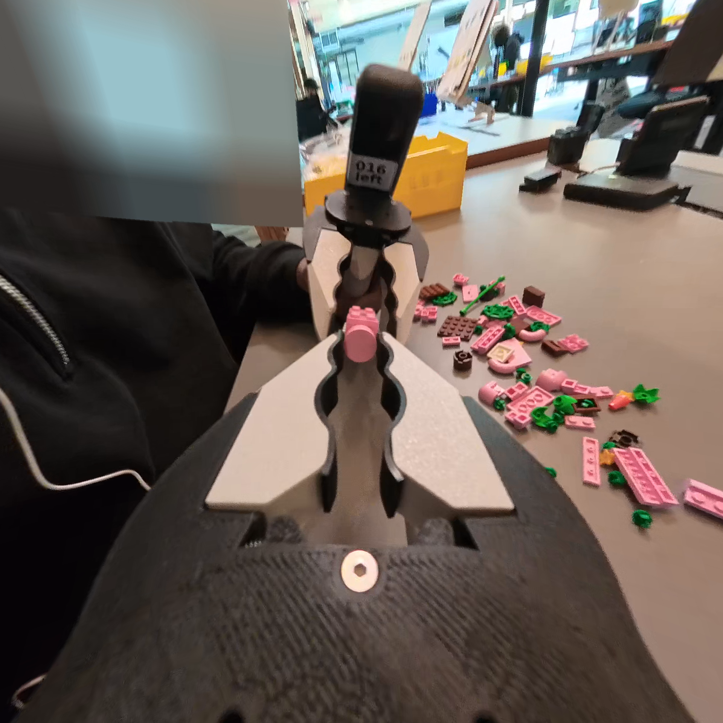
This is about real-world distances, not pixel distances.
Question: Tell me the distance between the spot at pixel x=695, y=432 and the spot at pixel x=336, y=40.
Answer: 718.7 centimetres

Question: depth check: the spot at pixel x=356, y=139 beyond the spot at pixel x=446, y=7?
Answer: no

Question: Let me know the depth of the spot at pixel x=695, y=432.
Answer: 18.7 centimetres

